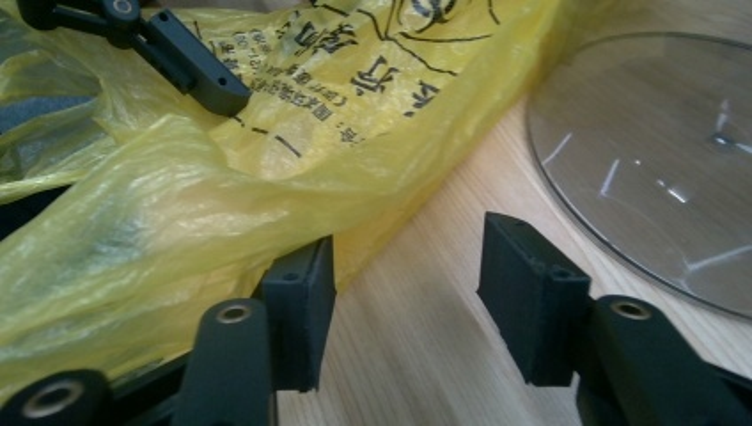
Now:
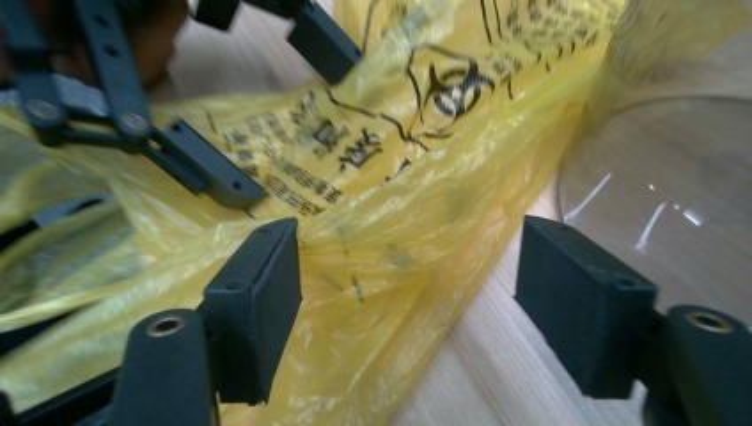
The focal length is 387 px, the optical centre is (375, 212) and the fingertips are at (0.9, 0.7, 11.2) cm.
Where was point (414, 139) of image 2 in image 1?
[390, 38]
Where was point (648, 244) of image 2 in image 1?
[610, 189]
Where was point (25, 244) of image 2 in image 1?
[11, 135]
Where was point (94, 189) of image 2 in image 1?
[79, 89]
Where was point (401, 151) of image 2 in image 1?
[377, 49]
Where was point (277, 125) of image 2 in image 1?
[263, 40]
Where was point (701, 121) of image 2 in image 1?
[672, 58]
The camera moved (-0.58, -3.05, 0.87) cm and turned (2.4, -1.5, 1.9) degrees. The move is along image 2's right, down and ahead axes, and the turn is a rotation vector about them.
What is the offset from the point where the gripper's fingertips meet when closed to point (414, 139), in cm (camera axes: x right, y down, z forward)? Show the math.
In image 1: (390, 38)
Lens distortion: small
With the camera's turn undone = (390, 38) rotated by (-2.4, 1.5, -1.9) degrees = (394, 56)
Parallax in y = 56 - 139 = -83 px
Pixels from centre = 56 - 212 = -156 px
Depth = (focal length * move down - pixels from centre * move ahead) / parallax = (387 * (-3.05) - (-156) * 0.87) / (-83) = (-1180.35 - (-135.72)) / (-83) = -1044.63 / (-83) = 12.6 cm
Right of the camera = (x - centre x) * depth / focal length = (414 - 375) * 12.6 / 387 = 1.3 cm
Down from the camera = (y - centre y) * depth / focal length = (139 - 212) * 12.6 / 387 = -2.4 cm
Offset = (right, down, depth) - fingertips = (1.3, -2.4, 12.6) - (0.9, 0.7, 11.2) = (0.4, -3.1, 1.4) cm
If I closed now, would that point be between the fingertips? no
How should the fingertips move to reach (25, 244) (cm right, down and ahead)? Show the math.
In image 1: (11, 135)
Lens distortion: small
With the camera's turn undone = (11, 135) rotated by (-2.4, 1.5, -1.9) degrees = (30, 165)
Parallax in y = 165 - 244 = -79 px
Pixels from centre = 165 - 212 = -47 px
Depth = (focal length * move down - pixels from centre * move ahead) / parallax = (387 * (-3.05) - (-47) * 0.87) / (-79) = (-1180.35 - (-40.89)) / (-79) = -1139.46 / (-79) = 14.4 cm
Right of the camera = (x - centre x) * depth / focal length = (25 - 375) * 14.4 / 387 = -13.0 cm
Down from the camera = (y - centre y) * depth / focal length = (244 - 212) * 14.4 / 387 = 1.2 cm
Offset = (right, down, depth) - fingertips = (-13.0, 1.2, 14.4) - (0.9, 0.7, 11.2) = (-13.9, 0.5, 3.2) cm
If I closed now, would that point be between the fingertips? no
